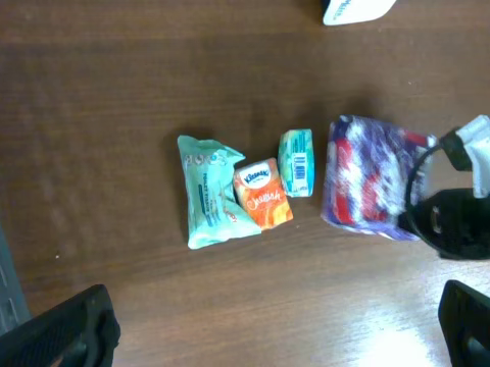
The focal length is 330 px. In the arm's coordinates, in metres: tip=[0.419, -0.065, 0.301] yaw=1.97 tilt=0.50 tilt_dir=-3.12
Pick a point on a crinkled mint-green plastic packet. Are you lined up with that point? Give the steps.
Crinkled mint-green plastic packet: pixel (219, 220)
Spot straight below the gripper: (228, 216)
Error right in the picture: about -0.009 m
Error up in the picture: about -0.005 m
Picture right, in the arm's axes = (cos(yaw), sin(yaw)) = (cos(1.97), sin(1.97)) = (-0.389, 0.921)
Picture up, in the arm's axes = (-sin(yaw), cos(yaw)) = (-0.921, -0.389)
Move = error right * picture right + error up * picture up = -0.009 * (-0.389, 0.921) + (-0.005) * (-0.921, -0.389) = (0.008, -0.006) m
Target = tip + move = (0.419, -0.065) + (0.008, -0.006) = (0.427, -0.071) m
Distance to move = sqrt(0.008^2 + (-0.006)^2) = 0.010 m
Lined up (within 0.02 m)? 0.010 < 0.02, so yes
